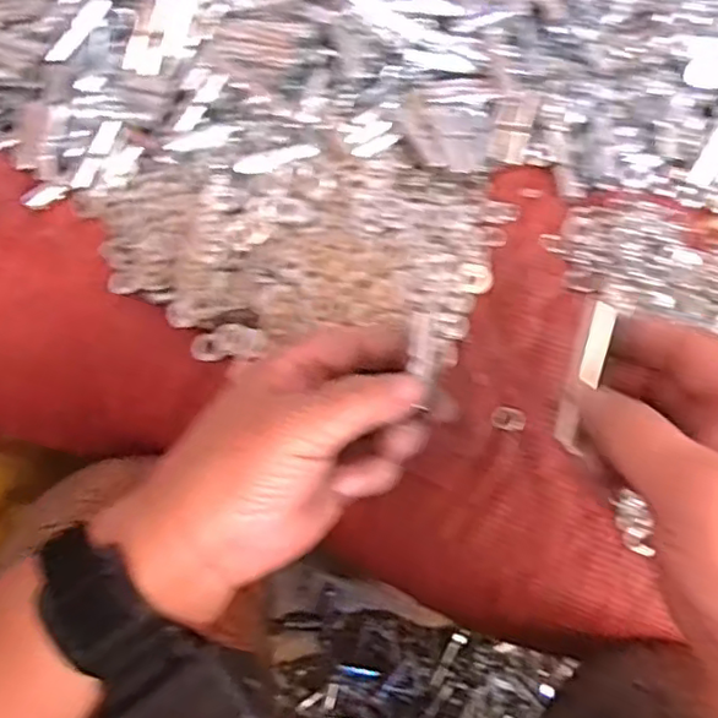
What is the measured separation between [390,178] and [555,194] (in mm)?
96

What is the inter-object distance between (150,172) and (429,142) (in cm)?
16.0

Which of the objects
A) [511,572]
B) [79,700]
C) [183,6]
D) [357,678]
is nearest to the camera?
[79,700]

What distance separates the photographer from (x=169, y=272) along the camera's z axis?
15.40 inches

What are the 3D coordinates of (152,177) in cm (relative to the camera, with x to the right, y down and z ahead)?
(-11.6, -10.2, 40.0)

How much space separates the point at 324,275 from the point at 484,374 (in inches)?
3.99

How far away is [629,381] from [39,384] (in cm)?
31.0

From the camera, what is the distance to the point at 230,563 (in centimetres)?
28.2

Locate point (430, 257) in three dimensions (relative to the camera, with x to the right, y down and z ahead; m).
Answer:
(0.040, -0.056, 0.394)

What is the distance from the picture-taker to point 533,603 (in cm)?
35.6

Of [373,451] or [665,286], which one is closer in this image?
[373,451]

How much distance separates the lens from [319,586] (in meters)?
0.698

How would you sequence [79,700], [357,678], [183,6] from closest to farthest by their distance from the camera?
[79,700] → [183,6] → [357,678]

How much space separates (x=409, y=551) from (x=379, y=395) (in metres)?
0.113

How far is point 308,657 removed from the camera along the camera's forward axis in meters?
0.709

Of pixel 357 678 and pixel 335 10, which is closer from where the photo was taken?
pixel 335 10

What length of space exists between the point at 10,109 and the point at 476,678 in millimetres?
608

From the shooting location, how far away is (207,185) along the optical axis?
0.391 metres

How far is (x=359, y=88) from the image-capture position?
0.417m

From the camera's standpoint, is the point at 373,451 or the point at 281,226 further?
the point at 281,226

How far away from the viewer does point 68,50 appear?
1.311 ft

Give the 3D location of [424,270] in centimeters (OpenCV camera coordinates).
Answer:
(3.6, -4.9, 39.1)

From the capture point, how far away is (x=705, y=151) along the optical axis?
15.74 inches
